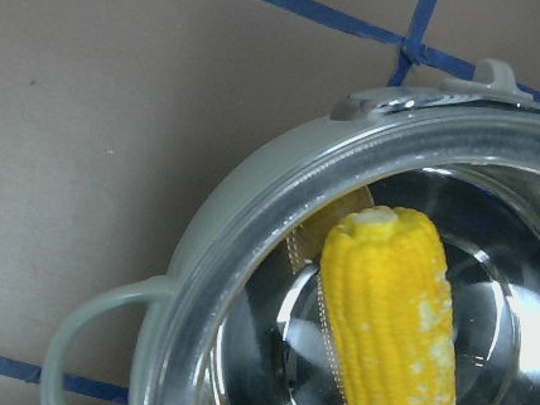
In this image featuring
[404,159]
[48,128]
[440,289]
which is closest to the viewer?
[404,159]

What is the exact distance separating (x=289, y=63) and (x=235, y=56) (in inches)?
1.16

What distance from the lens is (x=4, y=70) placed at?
0.31 meters

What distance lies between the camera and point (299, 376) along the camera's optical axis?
29.8 cm

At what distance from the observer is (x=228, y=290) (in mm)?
204

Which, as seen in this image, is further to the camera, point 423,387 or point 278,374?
point 278,374

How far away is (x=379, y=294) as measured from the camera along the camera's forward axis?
0.24m

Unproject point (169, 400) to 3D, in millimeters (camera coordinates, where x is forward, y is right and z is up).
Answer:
(203, -35, -69)

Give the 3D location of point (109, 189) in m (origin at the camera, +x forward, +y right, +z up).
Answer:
(0.322, -0.086, 0.007)

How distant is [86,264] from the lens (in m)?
0.33

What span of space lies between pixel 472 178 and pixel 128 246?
0.19 m

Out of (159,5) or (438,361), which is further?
(159,5)

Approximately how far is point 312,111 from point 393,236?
11.2 centimetres

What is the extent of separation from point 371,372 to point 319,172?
100 millimetres

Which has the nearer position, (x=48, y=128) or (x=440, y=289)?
(x=440, y=289)

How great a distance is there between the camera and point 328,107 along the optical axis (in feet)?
1.07

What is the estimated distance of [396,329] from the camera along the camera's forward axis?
0.782 ft

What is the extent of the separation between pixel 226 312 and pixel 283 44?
0.17 meters

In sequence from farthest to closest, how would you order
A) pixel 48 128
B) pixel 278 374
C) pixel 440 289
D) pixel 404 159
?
pixel 48 128
pixel 278 374
pixel 440 289
pixel 404 159

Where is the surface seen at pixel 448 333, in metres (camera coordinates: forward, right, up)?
(0.249, 0.078, -0.057)

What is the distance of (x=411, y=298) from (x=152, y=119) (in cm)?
16.9

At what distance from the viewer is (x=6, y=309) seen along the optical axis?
32.6cm

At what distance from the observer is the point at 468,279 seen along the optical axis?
1.010ft
